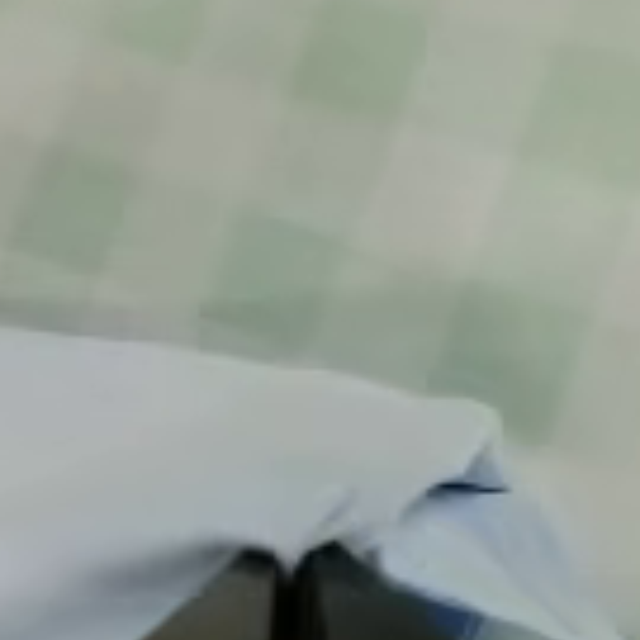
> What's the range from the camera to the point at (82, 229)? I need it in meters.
0.375 meters
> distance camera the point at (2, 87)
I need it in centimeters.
39.6 centimeters
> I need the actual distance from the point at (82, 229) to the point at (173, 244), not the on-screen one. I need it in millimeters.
35 millimeters
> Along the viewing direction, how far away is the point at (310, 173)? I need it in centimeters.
35.6 centimeters
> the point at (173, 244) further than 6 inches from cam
yes
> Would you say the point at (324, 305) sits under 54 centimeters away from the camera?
yes
